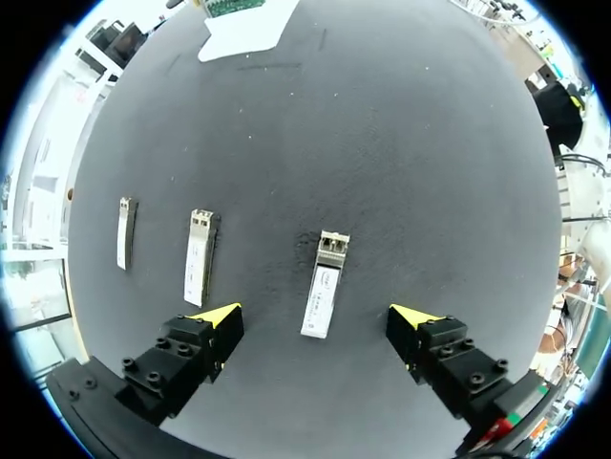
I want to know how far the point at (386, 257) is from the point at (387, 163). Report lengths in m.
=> Approximately 0.054 metres.
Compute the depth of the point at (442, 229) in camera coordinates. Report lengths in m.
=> The depth is 0.105 metres.
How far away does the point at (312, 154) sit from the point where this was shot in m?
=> Its depth is about 0.108 metres.
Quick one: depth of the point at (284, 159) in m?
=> 0.108 metres or so.
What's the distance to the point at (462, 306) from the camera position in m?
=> The point at (462, 306) sits about 0.102 metres away.
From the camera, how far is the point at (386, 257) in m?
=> It's about 0.105 metres away.
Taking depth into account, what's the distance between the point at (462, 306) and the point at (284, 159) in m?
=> Approximately 0.149 metres.
